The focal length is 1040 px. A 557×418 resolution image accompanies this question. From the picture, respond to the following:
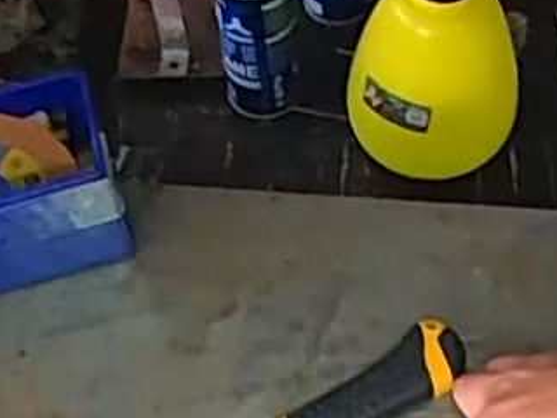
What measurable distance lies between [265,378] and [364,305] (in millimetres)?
76

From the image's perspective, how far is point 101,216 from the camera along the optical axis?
624 mm

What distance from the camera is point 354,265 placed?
66.4cm

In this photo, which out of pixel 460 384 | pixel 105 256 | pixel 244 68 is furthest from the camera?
pixel 244 68

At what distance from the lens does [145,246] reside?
26.81 inches

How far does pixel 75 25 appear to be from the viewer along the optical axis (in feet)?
5.511

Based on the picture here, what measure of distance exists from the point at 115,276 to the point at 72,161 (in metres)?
0.097

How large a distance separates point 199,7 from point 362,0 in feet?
0.515

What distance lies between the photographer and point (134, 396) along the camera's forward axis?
24.64 inches

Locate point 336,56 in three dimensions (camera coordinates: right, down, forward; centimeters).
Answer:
(5.5, -14.3, 97.0)

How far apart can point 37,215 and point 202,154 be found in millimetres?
343

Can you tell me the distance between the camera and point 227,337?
0.648 m

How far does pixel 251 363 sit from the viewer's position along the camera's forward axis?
637 mm

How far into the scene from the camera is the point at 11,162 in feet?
1.967

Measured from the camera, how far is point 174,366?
2.094ft

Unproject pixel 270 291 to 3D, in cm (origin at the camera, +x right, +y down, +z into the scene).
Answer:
(-0.5, 5.1, 66.1)

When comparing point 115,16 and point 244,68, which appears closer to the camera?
point 244,68

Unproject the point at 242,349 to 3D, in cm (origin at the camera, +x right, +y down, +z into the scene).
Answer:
(-2.1, 8.5, 64.3)

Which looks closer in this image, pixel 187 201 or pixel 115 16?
pixel 187 201

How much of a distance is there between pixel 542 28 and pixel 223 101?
0.292 m

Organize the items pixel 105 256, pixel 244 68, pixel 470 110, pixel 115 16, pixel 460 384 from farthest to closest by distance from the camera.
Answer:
1. pixel 115 16
2. pixel 244 68
3. pixel 470 110
4. pixel 105 256
5. pixel 460 384

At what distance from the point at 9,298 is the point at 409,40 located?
0.338 meters

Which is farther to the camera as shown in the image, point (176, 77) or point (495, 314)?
point (176, 77)
